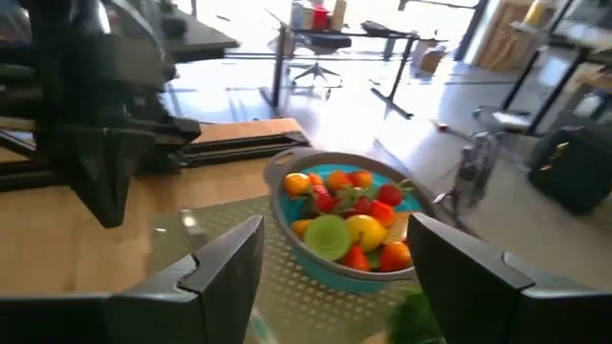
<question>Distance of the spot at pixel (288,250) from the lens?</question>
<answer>Roughly 38.4 centimeters.</answer>
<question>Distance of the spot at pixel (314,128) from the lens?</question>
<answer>Roughly 269.3 centimeters.</answer>
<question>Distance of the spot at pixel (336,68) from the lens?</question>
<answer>Roughly 389.0 centimeters.</answer>
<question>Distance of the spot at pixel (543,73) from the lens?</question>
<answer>Roughly 380.6 centimeters.</answer>
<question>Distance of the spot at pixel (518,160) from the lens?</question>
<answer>Roughly 287.6 centimeters.</answer>
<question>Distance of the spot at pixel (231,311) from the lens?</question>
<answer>Roughly 7.4 centimeters.</answer>
